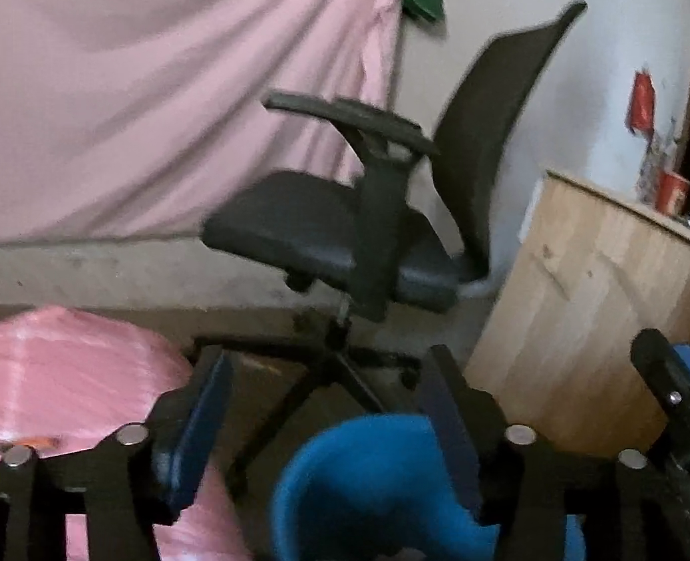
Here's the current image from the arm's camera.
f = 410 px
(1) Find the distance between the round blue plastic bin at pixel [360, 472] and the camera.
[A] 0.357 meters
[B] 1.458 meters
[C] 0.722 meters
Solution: [A] 0.357 meters
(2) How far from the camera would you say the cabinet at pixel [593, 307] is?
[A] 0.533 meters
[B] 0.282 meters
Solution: [A] 0.533 meters
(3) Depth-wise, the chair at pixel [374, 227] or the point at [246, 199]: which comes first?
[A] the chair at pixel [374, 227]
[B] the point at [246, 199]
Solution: [A] the chair at pixel [374, 227]
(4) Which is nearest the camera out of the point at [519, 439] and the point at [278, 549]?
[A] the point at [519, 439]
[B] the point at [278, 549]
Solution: [A] the point at [519, 439]
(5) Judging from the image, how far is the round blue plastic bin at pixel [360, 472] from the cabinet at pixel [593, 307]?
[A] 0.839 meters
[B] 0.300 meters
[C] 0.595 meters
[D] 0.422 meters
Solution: [D] 0.422 meters
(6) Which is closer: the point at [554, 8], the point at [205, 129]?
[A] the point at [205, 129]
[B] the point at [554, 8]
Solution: [A] the point at [205, 129]
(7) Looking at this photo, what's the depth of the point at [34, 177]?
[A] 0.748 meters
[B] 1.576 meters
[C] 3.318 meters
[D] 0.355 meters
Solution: [A] 0.748 meters
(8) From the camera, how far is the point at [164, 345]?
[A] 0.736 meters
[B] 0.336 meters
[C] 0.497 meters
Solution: [B] 0.336 meters
